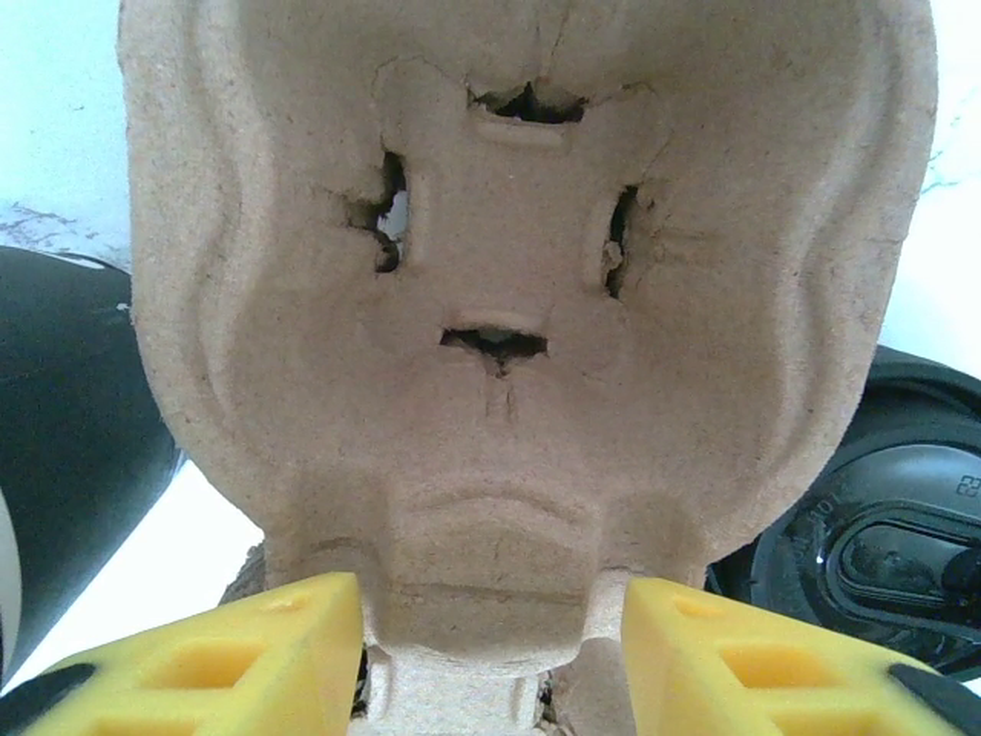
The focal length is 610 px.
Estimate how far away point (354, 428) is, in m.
0.100
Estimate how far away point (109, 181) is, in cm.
15.2
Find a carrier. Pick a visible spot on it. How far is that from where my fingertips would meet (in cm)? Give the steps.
Where the fingertips would meet: pixel (493, 602), depth ≈ 9.3 cm
Carrier: pixel (521, 276), depth ≈ 12.1 cm
Forward = object depth − fingertip depth = 12.1 − 9.3 = 2.8 cm
Right of the fingertips ≈ 0.6 cm
Down from the fingertips ≈ -5.5 cm
Straight-line distance = √(forward² + right² + down²) = √(2.8² + 0.6² + (-5.5)²) = 6.2 cm
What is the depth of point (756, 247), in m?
0.090
